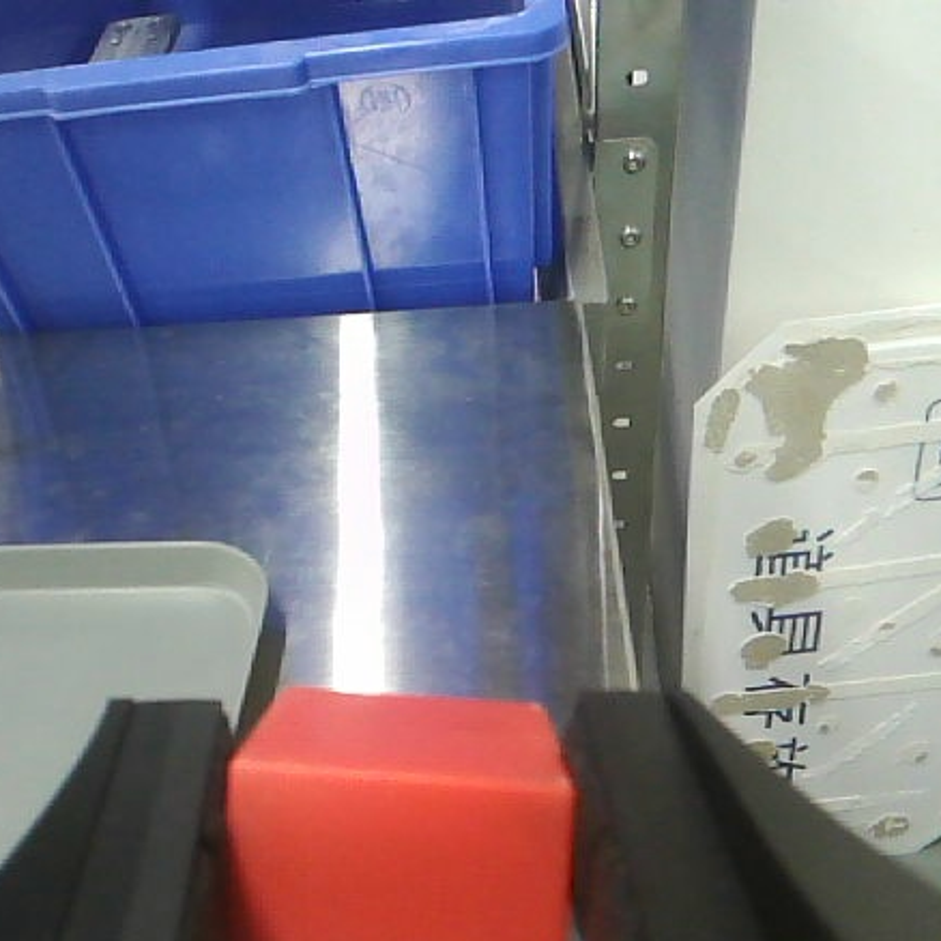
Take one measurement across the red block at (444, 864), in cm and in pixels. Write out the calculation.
Real size ~ 3.2 cm
Endpoints: (231, 858), (570, 868)
Size in pixels = sqrt((570 - 231)**2 + (868 - 858)**2) = 339 px
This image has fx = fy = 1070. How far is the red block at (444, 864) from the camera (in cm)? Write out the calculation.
Depth = focal length * real size / size in pixels = 1070 * 3.2 / 339 = 10.1 cm
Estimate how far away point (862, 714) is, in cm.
103.1
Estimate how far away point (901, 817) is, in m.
1.13
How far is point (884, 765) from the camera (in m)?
1.08
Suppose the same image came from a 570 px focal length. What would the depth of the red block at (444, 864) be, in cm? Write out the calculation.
Depth = focal length * real size / size in pixels = 570 * 3.2 / 339 = 5.4 cm
